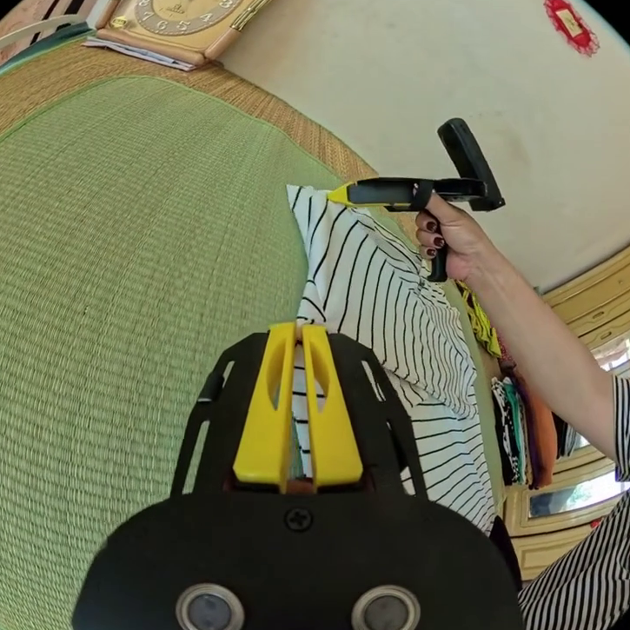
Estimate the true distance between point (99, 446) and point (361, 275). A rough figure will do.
approx. 38 centimeters
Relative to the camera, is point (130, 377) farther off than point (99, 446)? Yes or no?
yes
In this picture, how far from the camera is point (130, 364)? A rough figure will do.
approx. 14 centimeters
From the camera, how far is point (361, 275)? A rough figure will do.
approx. 38 centimeters
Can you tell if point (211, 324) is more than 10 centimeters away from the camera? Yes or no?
yes
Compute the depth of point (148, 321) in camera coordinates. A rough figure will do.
approx. 16 centimeters
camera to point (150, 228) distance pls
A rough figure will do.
approx. 19 centimeters
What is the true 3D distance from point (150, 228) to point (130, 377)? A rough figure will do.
approx. 14 centimeters
